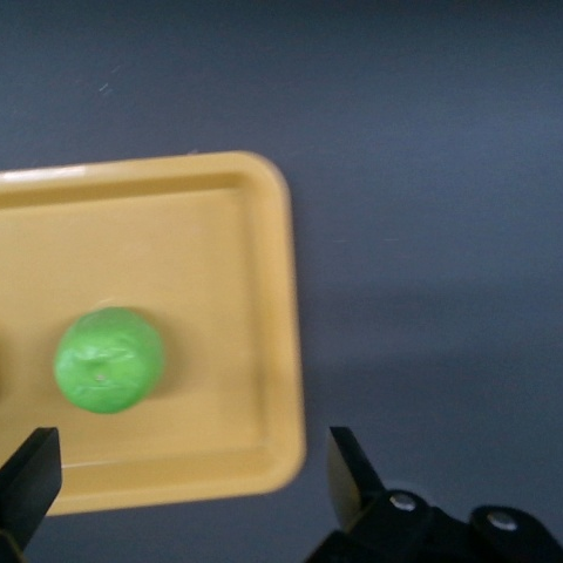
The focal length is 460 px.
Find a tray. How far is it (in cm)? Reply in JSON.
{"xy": [178, 239], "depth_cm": 35.1}
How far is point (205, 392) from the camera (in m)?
0.37
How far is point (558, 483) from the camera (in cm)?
40.0
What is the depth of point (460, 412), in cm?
38.6
